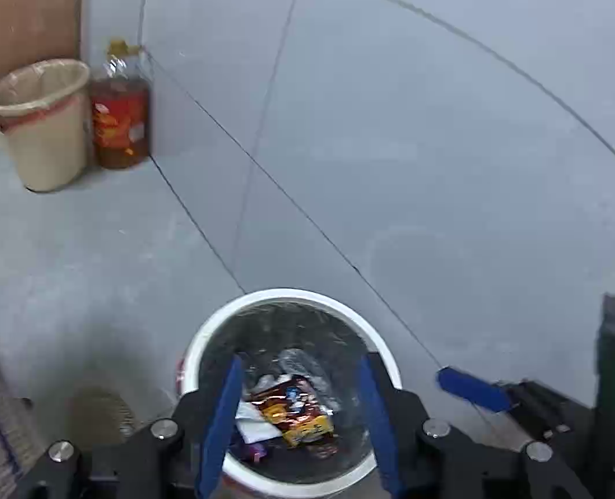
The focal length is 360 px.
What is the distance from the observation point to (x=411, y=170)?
33.5 cm

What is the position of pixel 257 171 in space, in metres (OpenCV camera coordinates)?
(-0.078, -0.123, 0.545)

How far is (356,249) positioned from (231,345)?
196mm

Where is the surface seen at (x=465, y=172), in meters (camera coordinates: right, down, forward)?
(0.140, -0.069, 0.289)

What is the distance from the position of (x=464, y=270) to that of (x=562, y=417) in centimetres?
18.7

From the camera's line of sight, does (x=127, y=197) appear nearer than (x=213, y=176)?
No

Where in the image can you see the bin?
(384, 348)

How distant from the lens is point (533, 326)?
0.917 ft

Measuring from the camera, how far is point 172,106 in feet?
2.351

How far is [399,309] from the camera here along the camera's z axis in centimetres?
41.5

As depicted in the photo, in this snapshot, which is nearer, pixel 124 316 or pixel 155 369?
pixel 155 369

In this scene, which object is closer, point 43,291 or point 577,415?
point 577,415

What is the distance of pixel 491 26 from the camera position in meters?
0.214

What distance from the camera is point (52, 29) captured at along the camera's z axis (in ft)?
2.185

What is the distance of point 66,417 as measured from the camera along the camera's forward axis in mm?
462

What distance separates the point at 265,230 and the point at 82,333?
40.9 cm

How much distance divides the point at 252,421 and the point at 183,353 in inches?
9.45

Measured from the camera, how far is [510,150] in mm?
247
